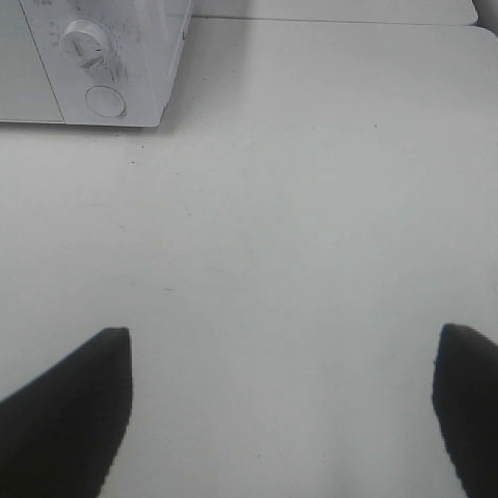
<question>I need the distance from the fingertips to the large white knob. (Unit: millimeters) Answer in JSON.</question>
<answer>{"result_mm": 391}</answer>
<question>Quick one: fingertip distance to the microwave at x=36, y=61? (Unit: millimeters) Answer in JSON.</question>
<answer>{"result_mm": 441}</answer>
